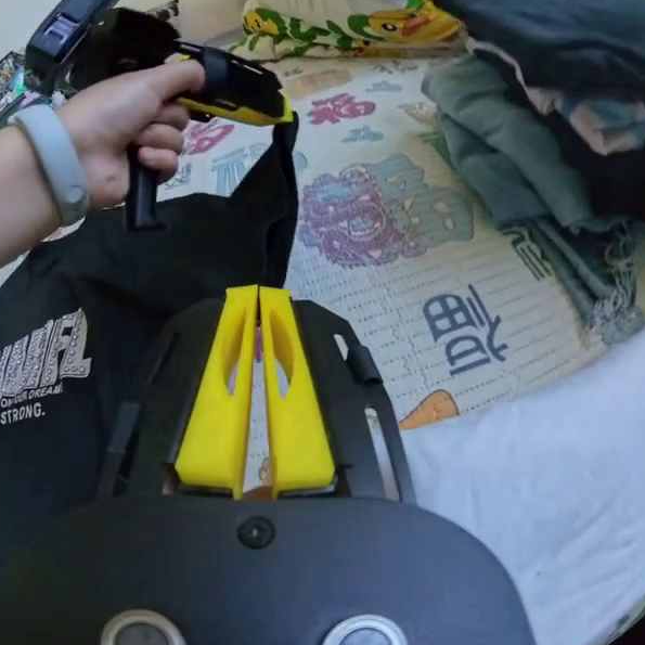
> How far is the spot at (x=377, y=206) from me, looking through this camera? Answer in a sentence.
The distance from the camera to the spot at (x=377, y=206) is 32.1 centimeters.
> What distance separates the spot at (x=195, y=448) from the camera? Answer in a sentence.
In this image, the depth of the spot at (x=195, y=448) is roughly 6.2 centimeters.
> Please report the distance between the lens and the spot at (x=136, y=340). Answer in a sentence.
From the lens, the spot at (x=136, y=340) is about 27.0 centimeters away.
